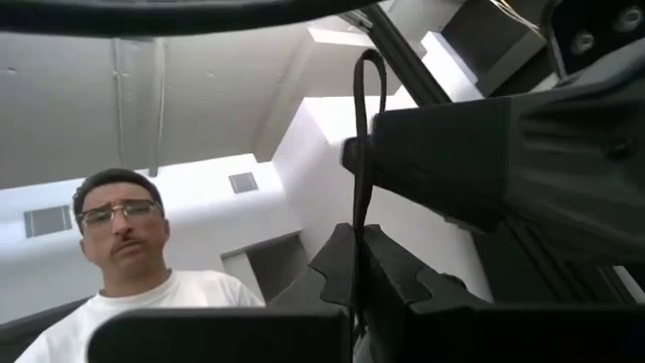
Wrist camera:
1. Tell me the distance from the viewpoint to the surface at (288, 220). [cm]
about 340.3 centimeters
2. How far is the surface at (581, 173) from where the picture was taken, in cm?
about 8.7 centimeters
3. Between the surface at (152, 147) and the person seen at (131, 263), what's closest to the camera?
the person seen at (131, 263)
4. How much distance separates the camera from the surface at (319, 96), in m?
about 3.050 meters
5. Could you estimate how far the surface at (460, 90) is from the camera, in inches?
about 108.7 inches
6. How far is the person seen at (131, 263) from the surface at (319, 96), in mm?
about 2623 millimeters
